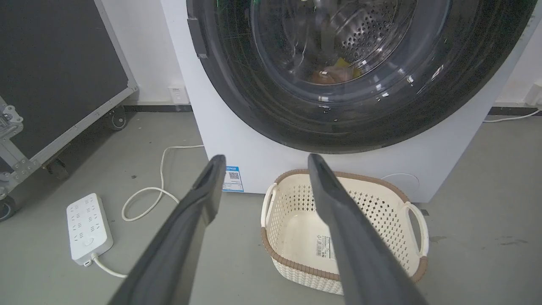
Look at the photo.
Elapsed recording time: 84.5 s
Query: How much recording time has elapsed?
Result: The elapsed recording time is 84.5 s.
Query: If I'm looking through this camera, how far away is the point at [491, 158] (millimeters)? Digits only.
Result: 713
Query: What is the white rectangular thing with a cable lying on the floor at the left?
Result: It is a power strip.
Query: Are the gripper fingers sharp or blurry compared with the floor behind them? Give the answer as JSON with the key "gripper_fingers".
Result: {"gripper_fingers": "blurry"}
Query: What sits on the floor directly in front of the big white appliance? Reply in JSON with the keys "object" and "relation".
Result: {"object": "basket", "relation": "in front of the washing machine"}
